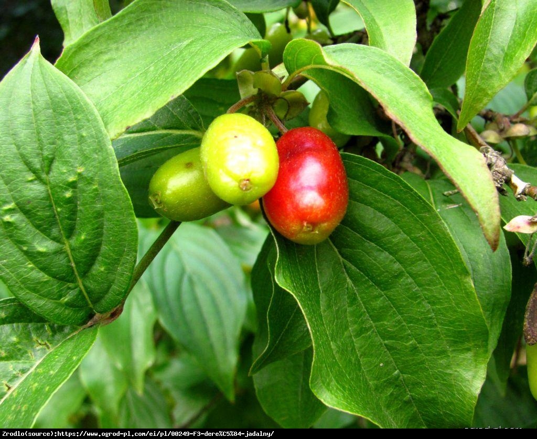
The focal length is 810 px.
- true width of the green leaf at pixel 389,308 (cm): 3
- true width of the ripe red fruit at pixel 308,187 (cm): 1
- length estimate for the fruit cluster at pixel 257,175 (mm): 29
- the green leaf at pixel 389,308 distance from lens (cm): 13
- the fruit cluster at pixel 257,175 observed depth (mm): 118
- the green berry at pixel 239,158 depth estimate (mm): 117
